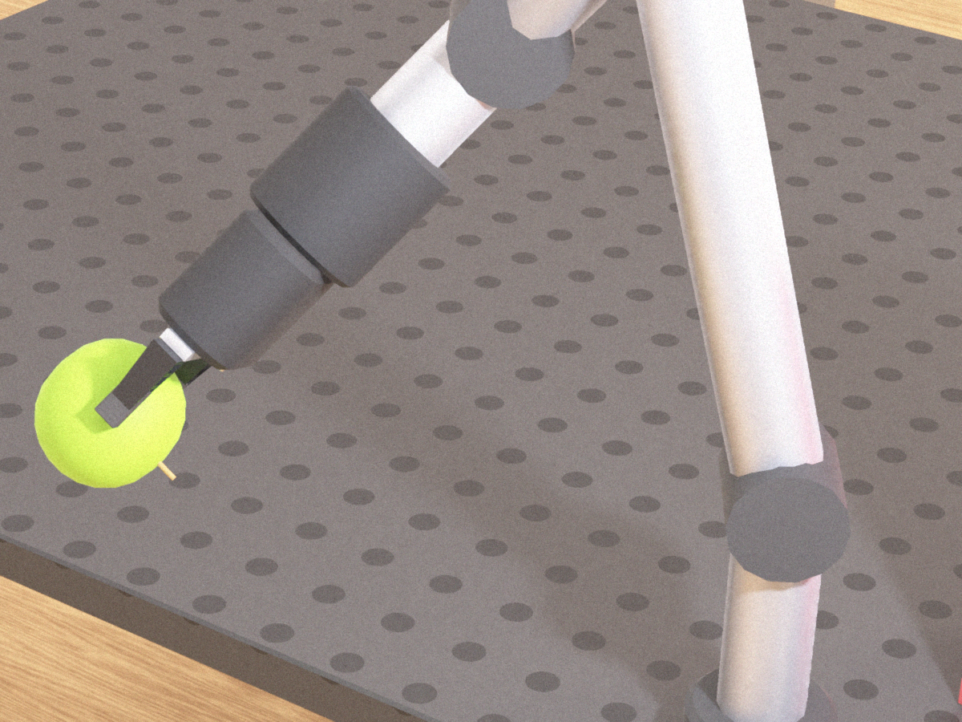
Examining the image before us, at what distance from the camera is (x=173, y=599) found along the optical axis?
1400 mm

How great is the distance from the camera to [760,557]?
47.20 inches

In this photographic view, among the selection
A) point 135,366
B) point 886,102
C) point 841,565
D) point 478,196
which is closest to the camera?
point 135,366

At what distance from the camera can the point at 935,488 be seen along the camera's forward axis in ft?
5.016

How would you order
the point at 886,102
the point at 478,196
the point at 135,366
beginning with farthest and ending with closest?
the point at 886,102
the point at 478,196
the point at 135,366

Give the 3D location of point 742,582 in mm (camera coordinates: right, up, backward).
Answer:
(124, -105, -1226)

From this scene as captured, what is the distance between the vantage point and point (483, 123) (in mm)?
1985

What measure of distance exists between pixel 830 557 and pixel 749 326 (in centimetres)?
12.2

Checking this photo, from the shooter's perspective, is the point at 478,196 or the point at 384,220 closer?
the point at 384,220

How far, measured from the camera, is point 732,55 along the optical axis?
3.599ft

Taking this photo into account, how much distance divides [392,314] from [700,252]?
580 mm

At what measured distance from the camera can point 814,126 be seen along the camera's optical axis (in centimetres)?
200.1

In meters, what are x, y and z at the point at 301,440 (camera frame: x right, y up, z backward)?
(-0.108, -0.048, -1.553)

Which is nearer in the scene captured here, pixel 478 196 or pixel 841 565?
pixel 841 565

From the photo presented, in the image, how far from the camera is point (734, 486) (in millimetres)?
1197

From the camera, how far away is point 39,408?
3.908ft

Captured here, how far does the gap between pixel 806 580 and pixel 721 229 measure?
0.623 feet

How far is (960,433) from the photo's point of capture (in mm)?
1588

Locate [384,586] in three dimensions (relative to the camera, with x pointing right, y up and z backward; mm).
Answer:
(-53, -123, -1418)

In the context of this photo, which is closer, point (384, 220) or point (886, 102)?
point (384, 220)

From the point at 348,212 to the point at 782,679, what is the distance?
310 mm

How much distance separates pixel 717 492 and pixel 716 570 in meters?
0.084

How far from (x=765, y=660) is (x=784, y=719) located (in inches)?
1.49
